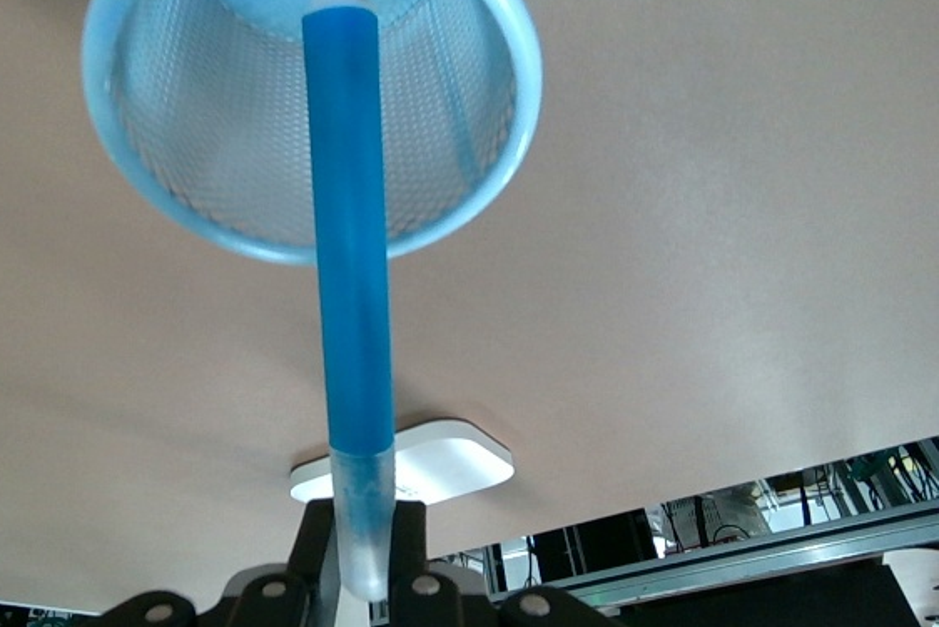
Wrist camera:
In reality, the blue marker is 0.5 in wide.
The light blue cup at (189, 112) and the blue marker at (351, 261) sit about 2.7 in from each other.
A ruler laid along the blue marker would read about 4.9 in.
Between the light blue cup and the blue marker, the one lying at greater depth is the light blue cup.
